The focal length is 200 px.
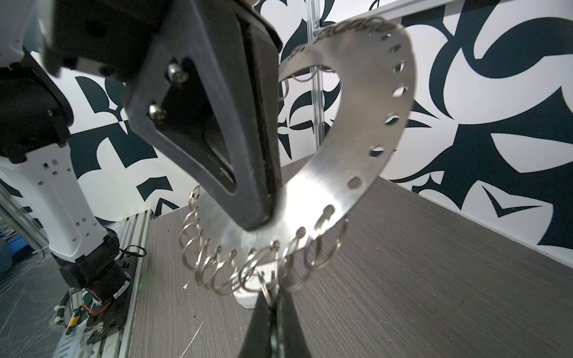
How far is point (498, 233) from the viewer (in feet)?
1.392

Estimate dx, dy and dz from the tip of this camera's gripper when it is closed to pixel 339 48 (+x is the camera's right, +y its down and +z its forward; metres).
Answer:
(0.035, -0.115, 0.010)

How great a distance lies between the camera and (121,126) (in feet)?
1.975

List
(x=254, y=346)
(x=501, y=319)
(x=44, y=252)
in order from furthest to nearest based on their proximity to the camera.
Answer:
(x=44, y=252), (x=501, y=319), (x=254, y=346)

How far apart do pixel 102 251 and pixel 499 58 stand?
799mm

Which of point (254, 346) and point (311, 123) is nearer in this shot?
point (254, 346)

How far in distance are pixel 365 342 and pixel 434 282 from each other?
0.164 m

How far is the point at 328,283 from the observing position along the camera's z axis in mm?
378

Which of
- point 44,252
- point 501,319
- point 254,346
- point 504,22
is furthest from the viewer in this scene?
point 44,252

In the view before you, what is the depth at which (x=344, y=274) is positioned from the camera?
38.6 centimetres

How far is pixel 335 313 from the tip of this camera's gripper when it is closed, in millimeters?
303

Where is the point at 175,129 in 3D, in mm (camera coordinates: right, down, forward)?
(-47, -23, 96)

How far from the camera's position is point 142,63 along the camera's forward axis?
88 mm

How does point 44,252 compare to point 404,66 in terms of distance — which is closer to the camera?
point 404,66

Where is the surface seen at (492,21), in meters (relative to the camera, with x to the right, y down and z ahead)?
(0.383, -0.262, 0.350)

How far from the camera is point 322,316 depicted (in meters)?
0.333

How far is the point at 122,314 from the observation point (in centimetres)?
39.2

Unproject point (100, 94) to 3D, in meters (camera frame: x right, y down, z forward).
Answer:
(-0.482, -0.227, 0.555)

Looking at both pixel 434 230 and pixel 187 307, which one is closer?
pixel 187 307

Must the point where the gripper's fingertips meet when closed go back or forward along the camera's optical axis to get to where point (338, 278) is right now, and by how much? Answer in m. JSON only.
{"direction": "forward", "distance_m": 0.287}

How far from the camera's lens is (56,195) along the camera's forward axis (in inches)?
11.48

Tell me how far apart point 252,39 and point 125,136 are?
696 millimetres

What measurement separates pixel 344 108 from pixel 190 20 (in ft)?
0.213

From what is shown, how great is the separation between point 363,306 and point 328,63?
0.362m

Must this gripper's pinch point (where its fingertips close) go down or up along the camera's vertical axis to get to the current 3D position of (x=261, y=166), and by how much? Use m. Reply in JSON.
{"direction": "up", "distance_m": 0.056}

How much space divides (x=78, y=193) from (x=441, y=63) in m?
0.734

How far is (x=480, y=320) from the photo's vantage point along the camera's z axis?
11.48 inches
